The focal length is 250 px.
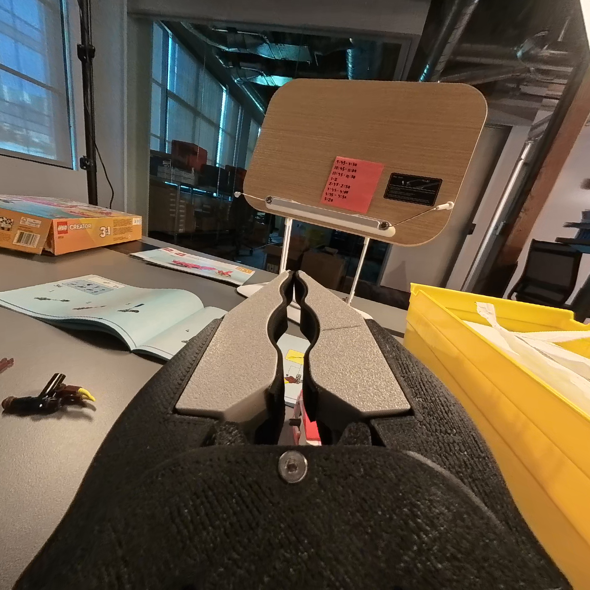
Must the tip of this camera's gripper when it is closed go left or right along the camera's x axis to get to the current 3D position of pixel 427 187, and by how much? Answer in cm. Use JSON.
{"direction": "right", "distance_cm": 18.8}

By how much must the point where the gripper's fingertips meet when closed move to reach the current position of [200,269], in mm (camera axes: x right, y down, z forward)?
(-194, -39, 357)

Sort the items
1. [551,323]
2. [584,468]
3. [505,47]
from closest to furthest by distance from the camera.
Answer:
1. [584,468]
2. [551,323]
3. [505,47]

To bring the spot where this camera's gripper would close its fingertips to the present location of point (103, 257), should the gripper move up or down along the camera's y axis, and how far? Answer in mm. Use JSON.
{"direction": "up", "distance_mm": 55}

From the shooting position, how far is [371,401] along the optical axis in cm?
6.6

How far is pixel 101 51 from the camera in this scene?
259.2cm

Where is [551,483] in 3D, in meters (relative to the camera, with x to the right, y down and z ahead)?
(0.131, 0.096, 0.126)

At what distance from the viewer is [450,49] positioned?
7.454 ft

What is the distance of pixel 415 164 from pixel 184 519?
434mm

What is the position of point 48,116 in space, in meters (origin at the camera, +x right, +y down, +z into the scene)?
(-2.488, -1.803, 2.498)

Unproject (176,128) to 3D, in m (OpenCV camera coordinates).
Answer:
(-1.900, -2.667, 3.961)

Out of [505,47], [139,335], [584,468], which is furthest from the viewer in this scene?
[505,47]

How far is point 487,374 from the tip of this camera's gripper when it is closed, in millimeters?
158

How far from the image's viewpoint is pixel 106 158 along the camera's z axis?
2.892 m

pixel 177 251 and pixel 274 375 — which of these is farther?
pixel 177 251

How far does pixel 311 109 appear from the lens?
0.417 metres

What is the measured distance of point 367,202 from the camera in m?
0.376

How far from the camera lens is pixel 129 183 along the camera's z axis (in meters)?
3.044

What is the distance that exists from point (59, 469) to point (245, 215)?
13.258 ft

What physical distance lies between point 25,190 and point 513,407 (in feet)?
12.272

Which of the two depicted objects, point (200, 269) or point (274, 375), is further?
point (200, 269)

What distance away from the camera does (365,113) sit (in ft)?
1.268

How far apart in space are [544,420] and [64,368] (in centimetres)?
32.7

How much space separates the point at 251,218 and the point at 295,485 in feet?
13.655

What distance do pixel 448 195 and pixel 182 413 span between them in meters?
0.402

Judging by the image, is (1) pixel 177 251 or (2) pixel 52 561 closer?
(2) pixel 52 561

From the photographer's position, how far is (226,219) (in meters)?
4.503
